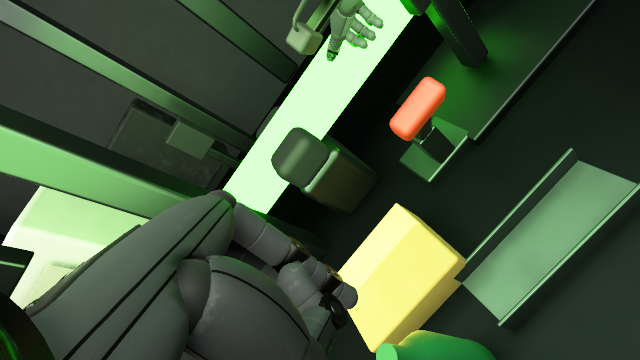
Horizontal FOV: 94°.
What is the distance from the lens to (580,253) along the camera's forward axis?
0.333 metres

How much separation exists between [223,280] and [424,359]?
10.60 inches

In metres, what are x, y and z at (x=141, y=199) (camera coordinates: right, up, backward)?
(-0.253, -0.028, -0.428)

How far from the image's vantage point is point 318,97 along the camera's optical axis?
0.521 meters

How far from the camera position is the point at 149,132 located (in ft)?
3.706

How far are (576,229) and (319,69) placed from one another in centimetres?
42.4

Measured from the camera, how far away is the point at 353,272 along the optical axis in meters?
0.489

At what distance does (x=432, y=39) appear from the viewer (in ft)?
2.233

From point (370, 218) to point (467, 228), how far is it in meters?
0.188

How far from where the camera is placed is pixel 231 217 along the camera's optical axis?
10.7 cm

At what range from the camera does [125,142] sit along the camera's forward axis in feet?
3.655

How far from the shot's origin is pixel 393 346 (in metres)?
0.263

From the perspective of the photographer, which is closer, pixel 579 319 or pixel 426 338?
pixel 426 338

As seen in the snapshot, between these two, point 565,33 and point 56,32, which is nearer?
point 565,33

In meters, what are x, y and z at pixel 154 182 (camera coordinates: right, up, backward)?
(-0.237, -0.004, -0.433)

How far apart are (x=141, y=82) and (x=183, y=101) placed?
4.61 inches

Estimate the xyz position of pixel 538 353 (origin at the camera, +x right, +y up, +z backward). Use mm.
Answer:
(246, -195, -340)

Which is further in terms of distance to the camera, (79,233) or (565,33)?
(79,233)

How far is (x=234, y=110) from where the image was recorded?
200.6cm

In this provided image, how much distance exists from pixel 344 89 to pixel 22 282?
3.059 feet

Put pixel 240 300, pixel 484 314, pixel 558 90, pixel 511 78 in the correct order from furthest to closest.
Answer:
1. pixel 511 78
2. pixel 558 90
3. pixel 484 314
4. pixel 240 300

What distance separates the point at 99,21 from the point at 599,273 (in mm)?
2070

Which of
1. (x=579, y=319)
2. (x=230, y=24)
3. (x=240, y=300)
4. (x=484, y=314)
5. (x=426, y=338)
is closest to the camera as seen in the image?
(x=240, y=300)
